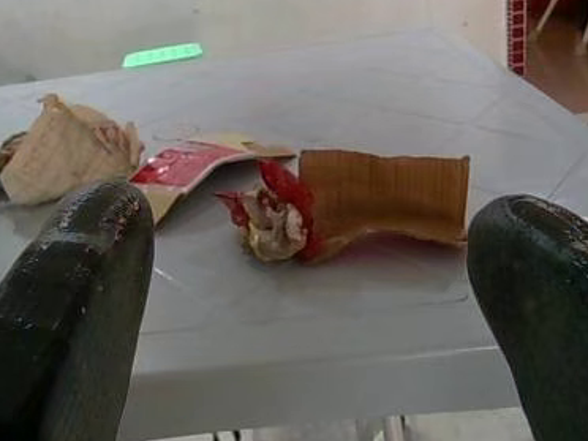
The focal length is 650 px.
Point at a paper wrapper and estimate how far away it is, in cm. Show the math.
Position in the image: (365, 193)
Endpoints: (313, 205), (465, 205)
Apparent span = 465 - 313 = 152 px
Real span ≈ 9.6 cm
Depth = focal length × real span / apparent span = 650 × 9.6 / 152 = 41.1 cm
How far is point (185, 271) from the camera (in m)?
0.398
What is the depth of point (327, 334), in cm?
31.8
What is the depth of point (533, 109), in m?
0.590
